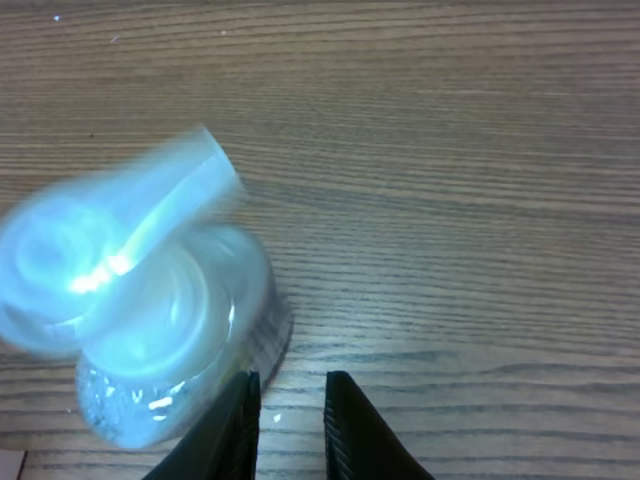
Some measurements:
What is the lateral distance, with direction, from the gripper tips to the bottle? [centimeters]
left by 4.8

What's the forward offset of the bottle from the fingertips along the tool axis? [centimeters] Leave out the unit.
4.1

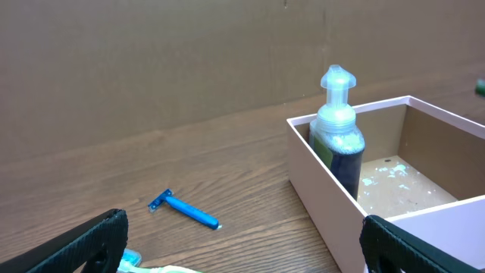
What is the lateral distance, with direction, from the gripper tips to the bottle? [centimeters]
right by 10.4

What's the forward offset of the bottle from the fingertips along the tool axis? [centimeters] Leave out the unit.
17.0

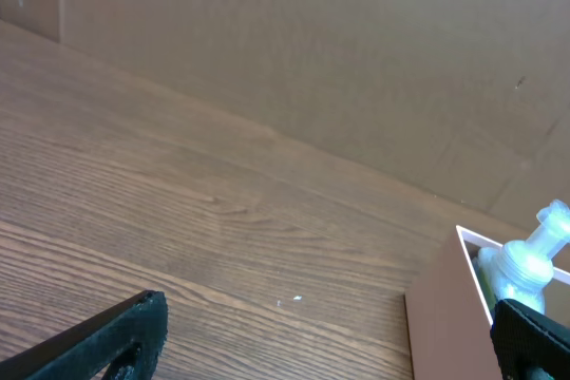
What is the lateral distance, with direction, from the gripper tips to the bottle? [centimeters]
right by 15.1

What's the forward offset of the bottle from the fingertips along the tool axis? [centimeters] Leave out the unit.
14.8

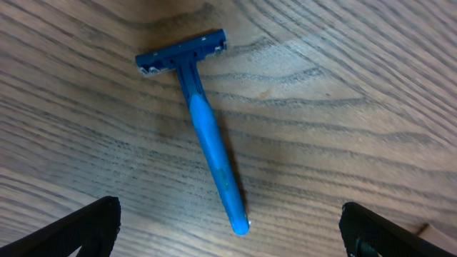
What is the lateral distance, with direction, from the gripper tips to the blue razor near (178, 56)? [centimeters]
left by 2.1

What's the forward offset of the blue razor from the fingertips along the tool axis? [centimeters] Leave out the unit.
3.4

